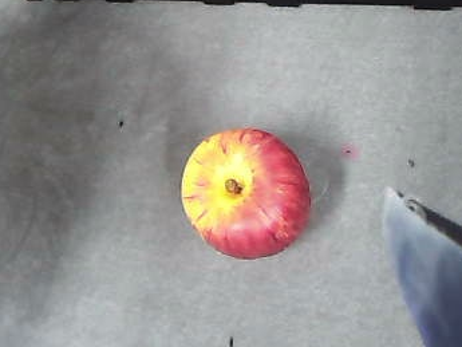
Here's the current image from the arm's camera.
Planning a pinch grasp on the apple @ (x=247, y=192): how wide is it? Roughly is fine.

7 centimetres.

